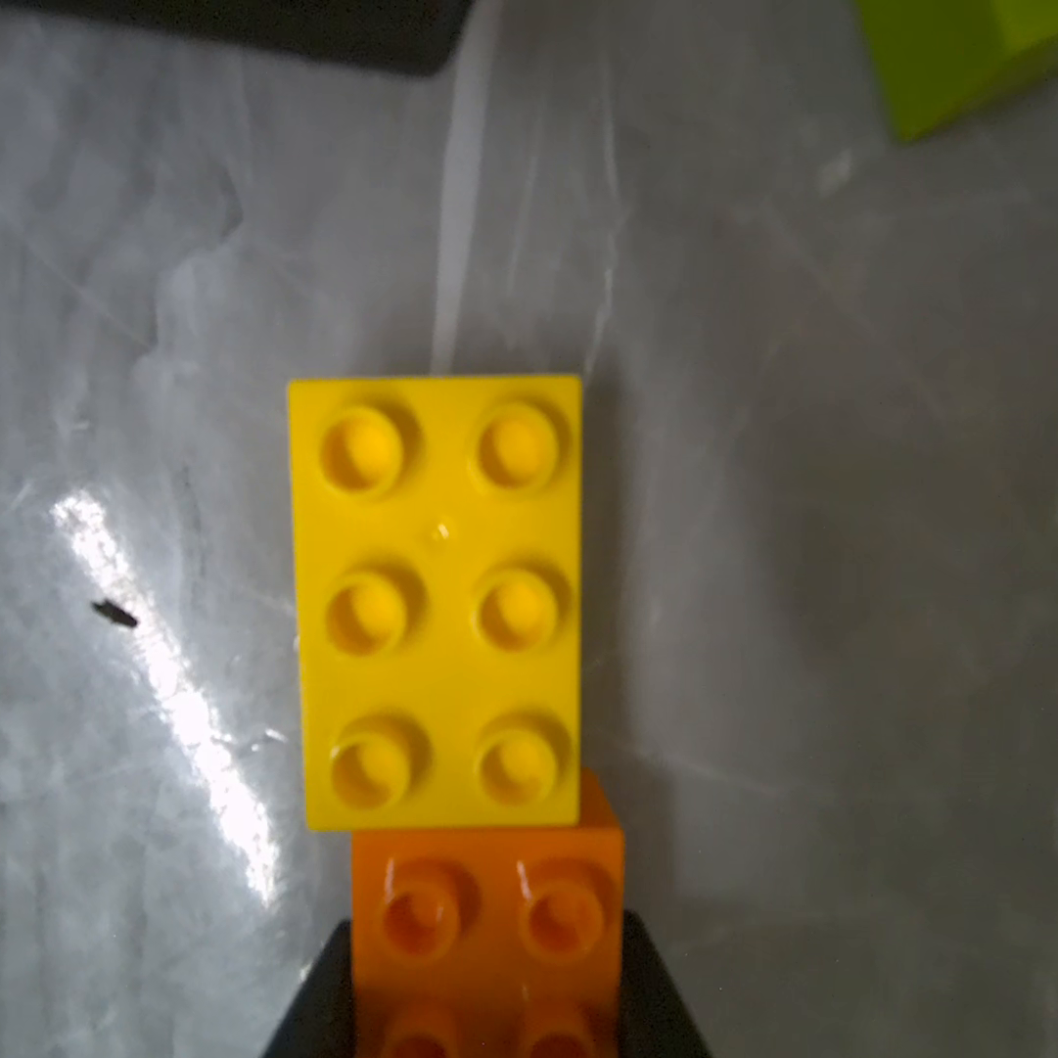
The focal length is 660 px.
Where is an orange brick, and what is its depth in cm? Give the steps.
Location: (489, 977)
Opposite edges: (352, 974), (620, 974)
Apparent span = 620 - 352 = 268 px
Actual span ≈ 3.1 cm
Distance = focal length * actual span / apparent span = 660 * 3.1 / 268 = 7.6 cm
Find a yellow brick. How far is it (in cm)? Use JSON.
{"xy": [438, 599], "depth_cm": 7.3}
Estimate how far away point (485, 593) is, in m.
0.071
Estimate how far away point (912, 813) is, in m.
0.097
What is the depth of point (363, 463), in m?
0.071
